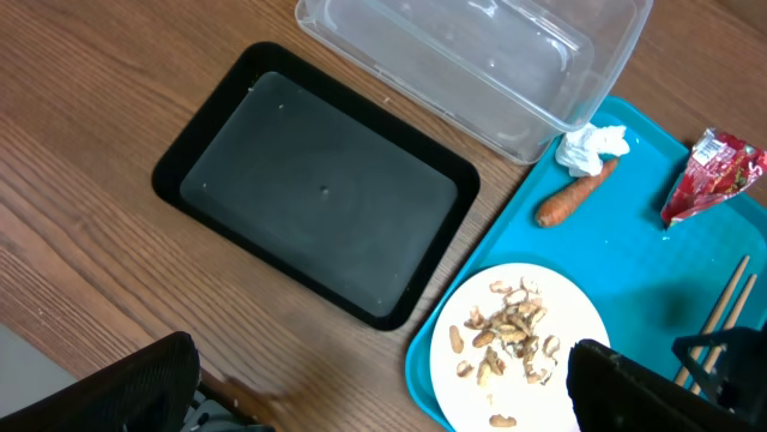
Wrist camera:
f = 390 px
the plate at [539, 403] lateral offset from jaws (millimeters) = right 155
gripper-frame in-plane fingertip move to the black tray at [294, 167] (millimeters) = left 92, down 58
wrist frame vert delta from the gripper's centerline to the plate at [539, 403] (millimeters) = down 263
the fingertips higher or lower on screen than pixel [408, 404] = higher
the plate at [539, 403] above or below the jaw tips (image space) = below
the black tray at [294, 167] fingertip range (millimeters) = 329
